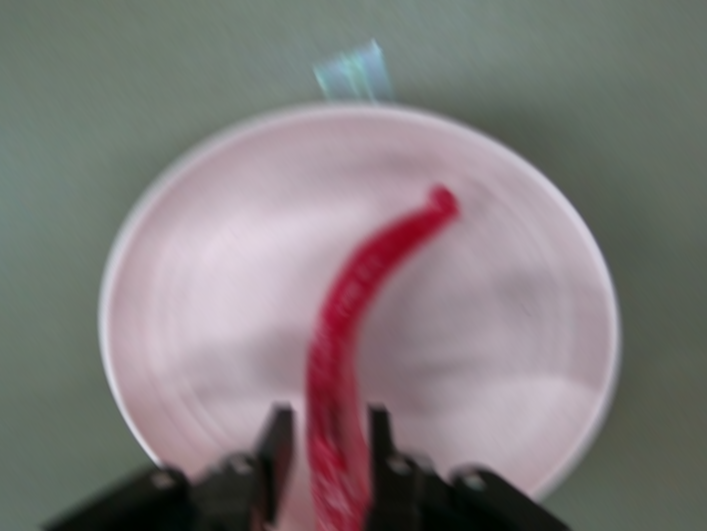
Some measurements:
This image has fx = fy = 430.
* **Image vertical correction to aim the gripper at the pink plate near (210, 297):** Up.
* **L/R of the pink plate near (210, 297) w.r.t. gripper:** Left.
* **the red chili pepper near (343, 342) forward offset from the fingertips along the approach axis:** 0.7 cm.
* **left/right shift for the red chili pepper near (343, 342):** Right by 0.5 cm.
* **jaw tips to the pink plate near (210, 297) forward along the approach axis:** 1.4 cm.
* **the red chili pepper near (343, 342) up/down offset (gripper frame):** Up by 3.4 cm.
